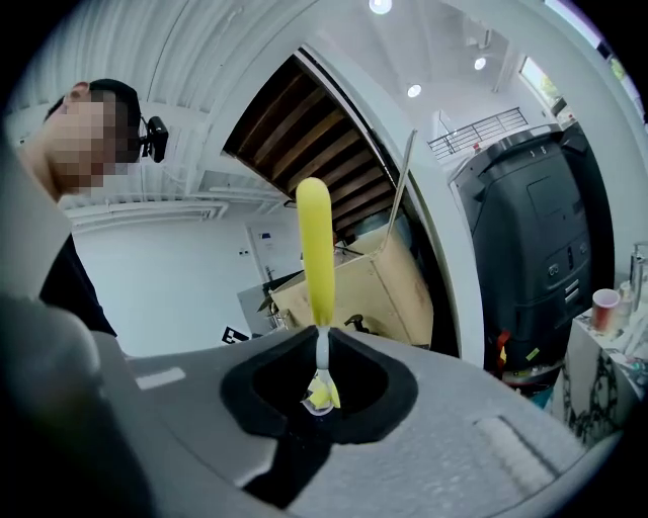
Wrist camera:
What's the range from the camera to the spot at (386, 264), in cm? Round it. 35 cm
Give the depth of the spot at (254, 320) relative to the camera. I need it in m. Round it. 1.09 m
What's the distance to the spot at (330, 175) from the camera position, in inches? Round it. 71 in
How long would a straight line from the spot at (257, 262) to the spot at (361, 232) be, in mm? 2119 mm
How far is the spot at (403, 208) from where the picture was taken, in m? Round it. 2.02 m
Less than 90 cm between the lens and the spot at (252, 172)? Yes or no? no
